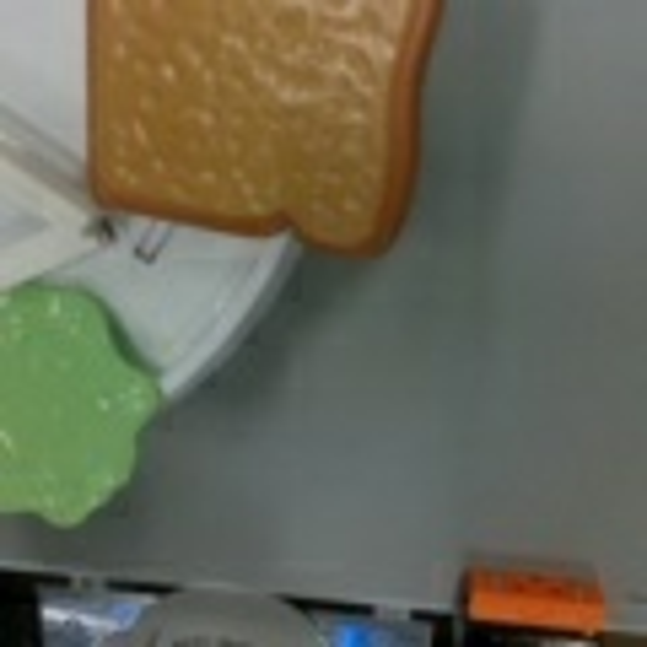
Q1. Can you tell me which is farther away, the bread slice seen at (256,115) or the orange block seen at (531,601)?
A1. The orange block

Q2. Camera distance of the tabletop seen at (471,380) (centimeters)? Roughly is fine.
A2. 33 centimeters

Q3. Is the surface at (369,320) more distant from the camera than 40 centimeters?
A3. No

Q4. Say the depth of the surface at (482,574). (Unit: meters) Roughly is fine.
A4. 0.36 meters

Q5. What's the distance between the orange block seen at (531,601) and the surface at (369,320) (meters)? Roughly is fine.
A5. 0.14 meters

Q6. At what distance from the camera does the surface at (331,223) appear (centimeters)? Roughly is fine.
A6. 20 centimeters

